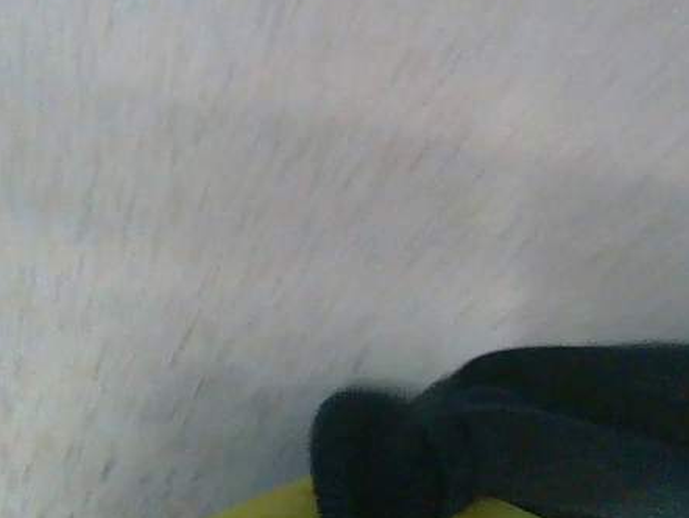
By my estimate, pixel (106, 503) is 19.9 centimeters from the camera.
By my estimate, pixel (13, 334) is 20.4 centimeters from the camera.
By my estimate, pixel (529, 294) is 25.1 centimeters from the camera.
By my estimate, pixel (459, 273) is 24.6 centimeters from the camera.
By my estimate, pixel (148, 314) is 21.5 centimeters from the camera.
By my estimate, pixel (175, 141) is 23.1 centimeters from the camera.
Taking depth into account, pixel (175, 141) and pixel (148, 314) are 6.6 centimeters apart.
